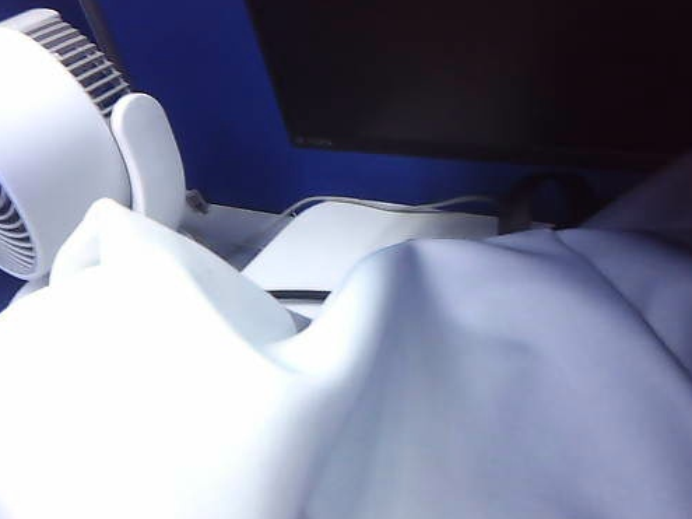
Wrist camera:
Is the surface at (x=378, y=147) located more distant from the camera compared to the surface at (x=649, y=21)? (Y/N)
Y
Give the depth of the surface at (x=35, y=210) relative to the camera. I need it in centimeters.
48 centimetres
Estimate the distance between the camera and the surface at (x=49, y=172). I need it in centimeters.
48 centimetres
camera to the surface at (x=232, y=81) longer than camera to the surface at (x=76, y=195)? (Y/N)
Y
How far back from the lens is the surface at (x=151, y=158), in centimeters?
53 centimetres
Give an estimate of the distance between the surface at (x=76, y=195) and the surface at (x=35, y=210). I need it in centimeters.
3 centimetres
